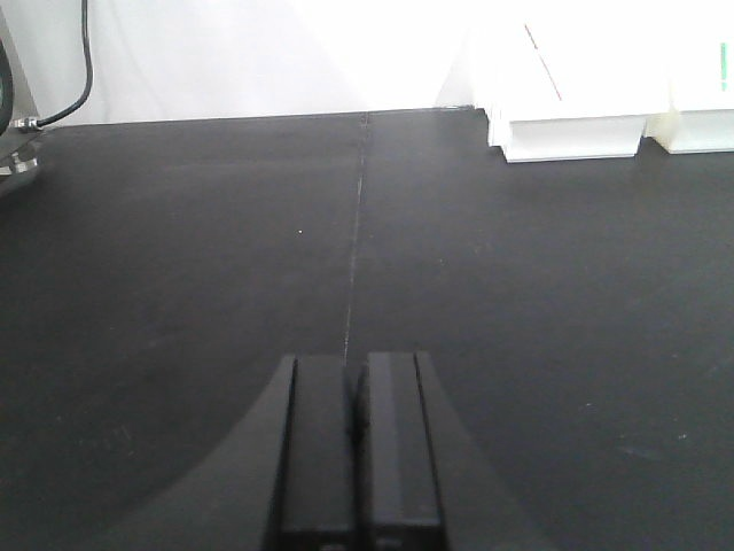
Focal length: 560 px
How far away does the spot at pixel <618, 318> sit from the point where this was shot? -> 36.9 cm
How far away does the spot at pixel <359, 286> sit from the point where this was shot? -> 42.2 cm
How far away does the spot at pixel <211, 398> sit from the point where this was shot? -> 33.4 cm
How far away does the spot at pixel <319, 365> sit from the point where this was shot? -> 10.7 cm
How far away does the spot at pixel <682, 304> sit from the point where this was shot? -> 37.6 cm
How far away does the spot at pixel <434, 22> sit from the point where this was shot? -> 73.1 cm
